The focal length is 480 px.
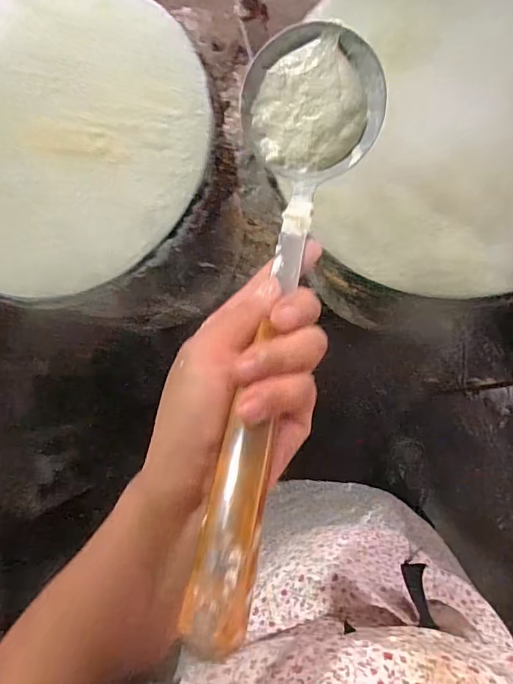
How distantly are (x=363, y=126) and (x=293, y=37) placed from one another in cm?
7.2

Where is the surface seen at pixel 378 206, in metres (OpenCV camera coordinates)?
(0.124, -0.138, 0.484)

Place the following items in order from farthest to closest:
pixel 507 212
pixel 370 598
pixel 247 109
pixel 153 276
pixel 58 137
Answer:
pixel 153 276 > pixel 58 137 > pixel 507 212 > pixel 370 598 > pixel 247 109

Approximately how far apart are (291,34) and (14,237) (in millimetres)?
385

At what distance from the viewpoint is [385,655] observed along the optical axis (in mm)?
253

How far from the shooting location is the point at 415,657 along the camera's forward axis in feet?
0.83

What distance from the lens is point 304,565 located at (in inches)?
17.60

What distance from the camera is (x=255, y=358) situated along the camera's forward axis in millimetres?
230

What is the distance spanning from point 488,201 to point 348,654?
16.50 inches

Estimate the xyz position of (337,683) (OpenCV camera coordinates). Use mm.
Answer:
(39, 164, 228)

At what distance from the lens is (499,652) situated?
287mm

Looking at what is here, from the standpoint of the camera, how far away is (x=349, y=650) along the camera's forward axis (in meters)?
0.26

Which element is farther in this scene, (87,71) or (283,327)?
(87,71)

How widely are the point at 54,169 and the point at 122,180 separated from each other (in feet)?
0.25

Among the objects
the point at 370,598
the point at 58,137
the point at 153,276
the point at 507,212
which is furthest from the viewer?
the point at 153,276

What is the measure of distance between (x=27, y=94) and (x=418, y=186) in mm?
438

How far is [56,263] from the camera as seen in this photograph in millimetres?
537

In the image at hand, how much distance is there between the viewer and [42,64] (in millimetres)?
537

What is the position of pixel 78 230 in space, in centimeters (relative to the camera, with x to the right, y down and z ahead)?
(-20.1, -12.5, 53.5)

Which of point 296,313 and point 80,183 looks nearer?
point 296,313

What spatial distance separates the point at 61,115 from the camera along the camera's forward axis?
53.1cm

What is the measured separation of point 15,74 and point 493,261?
55.7cm

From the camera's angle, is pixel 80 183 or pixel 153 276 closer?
pixel 80 183
